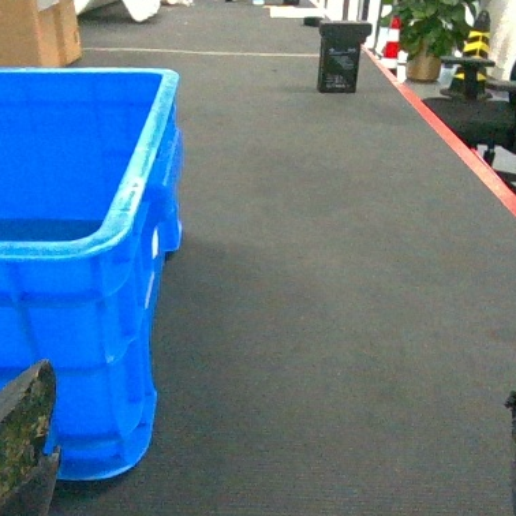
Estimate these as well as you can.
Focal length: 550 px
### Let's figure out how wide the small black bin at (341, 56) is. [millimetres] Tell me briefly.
Measured across, the small black bin at (341, 56) comes to 79 mm.

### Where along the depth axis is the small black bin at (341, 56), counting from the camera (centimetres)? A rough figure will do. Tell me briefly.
The range from the camera to the small black bin at (341, 56) is 110 cm.

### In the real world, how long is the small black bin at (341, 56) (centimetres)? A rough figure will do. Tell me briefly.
End to end, the small black bin at (341, 56) spans about 14 cm.

